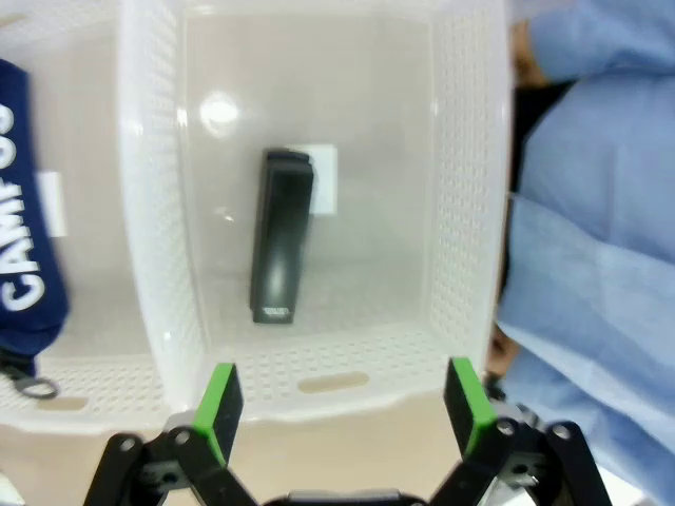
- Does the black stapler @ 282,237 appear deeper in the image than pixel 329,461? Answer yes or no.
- No
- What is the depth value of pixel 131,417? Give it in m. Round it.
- 0.22 m
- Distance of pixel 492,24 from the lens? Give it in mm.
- 191 mm
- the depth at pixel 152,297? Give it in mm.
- 195 mm
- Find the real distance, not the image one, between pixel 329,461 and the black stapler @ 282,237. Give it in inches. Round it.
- 10 in
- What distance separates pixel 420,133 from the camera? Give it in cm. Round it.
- 27 cm
